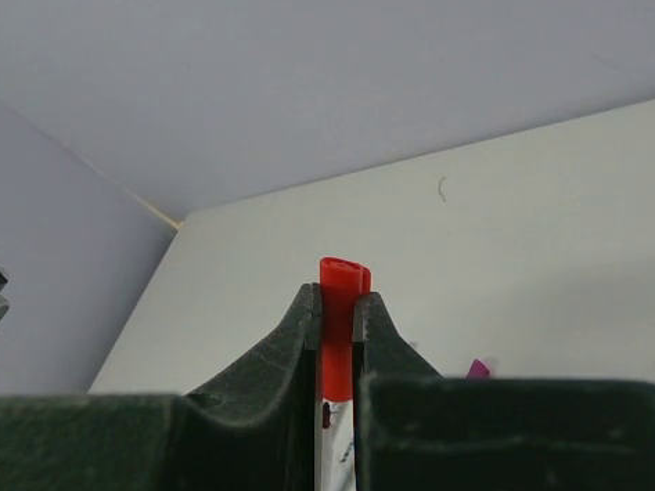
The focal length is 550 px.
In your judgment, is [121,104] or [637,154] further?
[121,104]

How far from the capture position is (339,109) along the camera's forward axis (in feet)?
1.89

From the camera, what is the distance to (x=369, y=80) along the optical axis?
0.53 metres

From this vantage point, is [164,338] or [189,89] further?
[164,338]

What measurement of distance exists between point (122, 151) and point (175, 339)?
0.937ft

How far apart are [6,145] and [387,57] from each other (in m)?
0.55

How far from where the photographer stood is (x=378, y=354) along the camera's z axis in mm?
95

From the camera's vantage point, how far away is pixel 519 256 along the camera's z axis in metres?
0.43

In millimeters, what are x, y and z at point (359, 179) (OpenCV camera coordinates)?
(38, -78, 636)

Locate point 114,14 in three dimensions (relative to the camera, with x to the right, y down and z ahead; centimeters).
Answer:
(-21.7, -23.6, 56.5)

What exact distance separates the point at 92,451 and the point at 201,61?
0.60 m

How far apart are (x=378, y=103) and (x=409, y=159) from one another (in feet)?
0.26

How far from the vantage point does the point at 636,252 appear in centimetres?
36.7

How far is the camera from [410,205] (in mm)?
550

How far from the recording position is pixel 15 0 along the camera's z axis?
23.36 inches

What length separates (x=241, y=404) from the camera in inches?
2.94

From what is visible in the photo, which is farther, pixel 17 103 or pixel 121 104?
pixel 17 103

